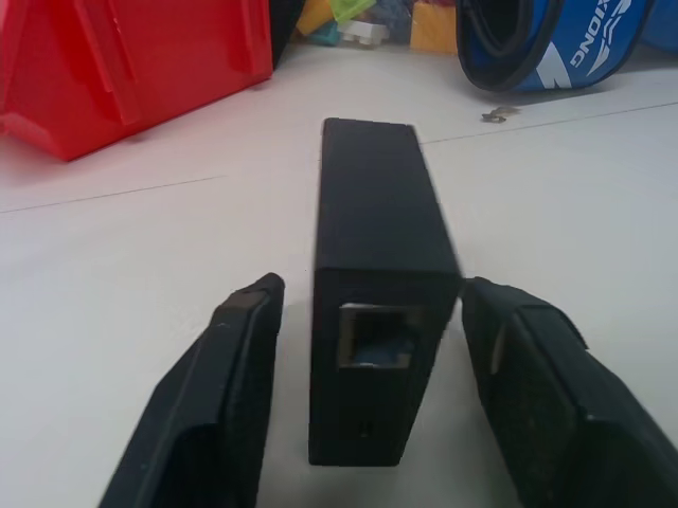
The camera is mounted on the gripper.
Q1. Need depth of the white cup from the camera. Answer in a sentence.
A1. I don't see a white cup.

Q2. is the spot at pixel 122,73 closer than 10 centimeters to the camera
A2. No.

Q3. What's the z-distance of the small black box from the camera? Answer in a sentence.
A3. Looking through the camera, the small black box is about 6.4 centimeters away.

